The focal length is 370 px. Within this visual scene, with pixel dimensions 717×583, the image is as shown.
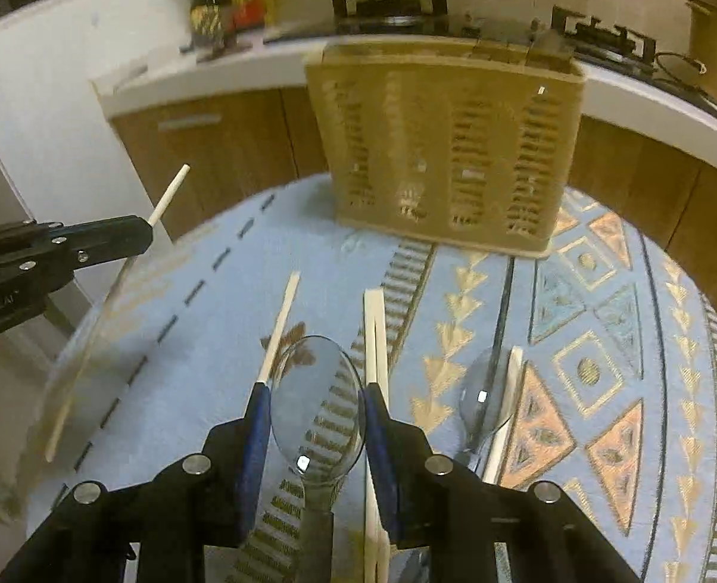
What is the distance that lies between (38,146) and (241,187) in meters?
0.394

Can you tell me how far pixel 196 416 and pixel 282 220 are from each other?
192 mm

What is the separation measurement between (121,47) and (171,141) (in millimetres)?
275

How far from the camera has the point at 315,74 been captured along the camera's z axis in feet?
0.693

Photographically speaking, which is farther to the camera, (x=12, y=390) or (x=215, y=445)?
(x=12, y=390)

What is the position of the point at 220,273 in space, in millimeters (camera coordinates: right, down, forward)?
(-115, -16, 291)

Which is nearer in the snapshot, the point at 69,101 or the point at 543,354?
the point at 543,354

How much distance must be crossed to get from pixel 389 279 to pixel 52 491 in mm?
301

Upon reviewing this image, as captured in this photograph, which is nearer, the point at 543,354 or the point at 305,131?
the point at 543,354

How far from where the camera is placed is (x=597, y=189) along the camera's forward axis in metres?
0.397

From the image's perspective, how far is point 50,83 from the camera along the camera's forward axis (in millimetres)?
388

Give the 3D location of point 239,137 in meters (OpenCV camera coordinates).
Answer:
(-0.183, -0.246, 0.522)

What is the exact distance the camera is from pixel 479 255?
270 millimetres

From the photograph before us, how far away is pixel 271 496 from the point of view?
0.169m

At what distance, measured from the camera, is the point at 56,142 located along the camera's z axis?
444mm

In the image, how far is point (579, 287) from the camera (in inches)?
9.38

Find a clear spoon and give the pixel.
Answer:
[317,404]

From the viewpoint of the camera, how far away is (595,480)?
0.151m
